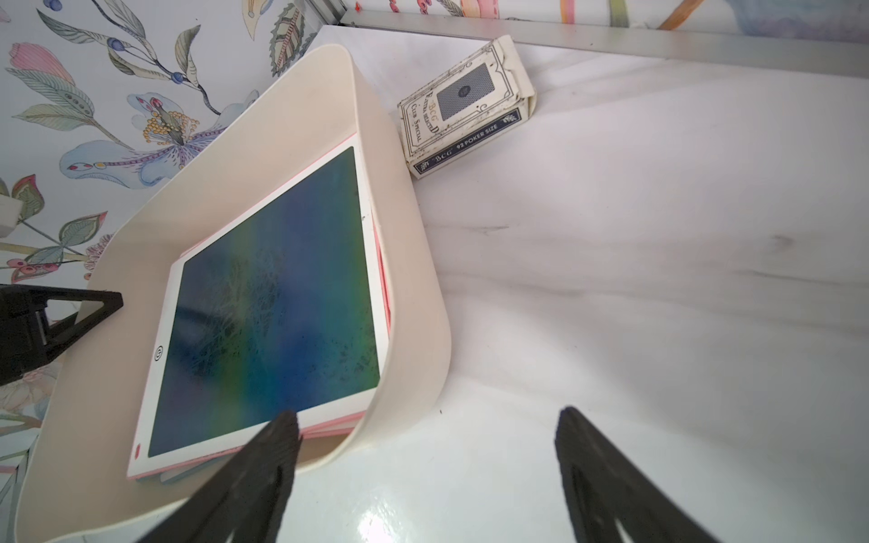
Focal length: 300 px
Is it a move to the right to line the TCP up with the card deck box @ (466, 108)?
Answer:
Yep
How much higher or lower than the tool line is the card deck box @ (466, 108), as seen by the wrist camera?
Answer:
Up by 3.2 inches
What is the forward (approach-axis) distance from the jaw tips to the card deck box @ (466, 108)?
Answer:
About 6.9 inches
